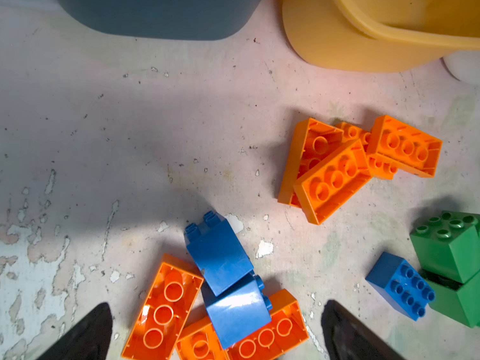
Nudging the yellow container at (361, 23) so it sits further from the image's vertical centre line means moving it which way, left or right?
right
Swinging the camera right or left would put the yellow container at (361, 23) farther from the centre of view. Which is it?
left
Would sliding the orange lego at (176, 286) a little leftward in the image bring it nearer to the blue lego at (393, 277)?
no
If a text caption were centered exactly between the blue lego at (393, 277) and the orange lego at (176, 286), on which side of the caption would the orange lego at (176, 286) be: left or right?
left
